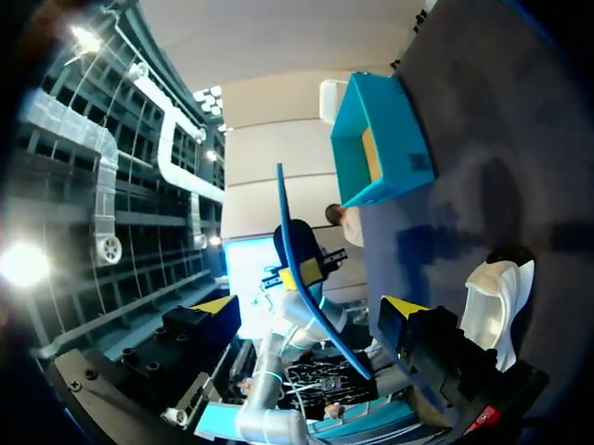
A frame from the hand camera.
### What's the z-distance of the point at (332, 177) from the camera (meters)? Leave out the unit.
2.228

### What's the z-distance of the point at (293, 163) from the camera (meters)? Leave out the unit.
2.209

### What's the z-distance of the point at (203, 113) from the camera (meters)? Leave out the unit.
4.658

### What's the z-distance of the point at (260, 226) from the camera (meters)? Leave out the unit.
1.950

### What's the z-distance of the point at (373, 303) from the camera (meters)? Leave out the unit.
0.858

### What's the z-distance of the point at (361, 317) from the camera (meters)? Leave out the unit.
2.109

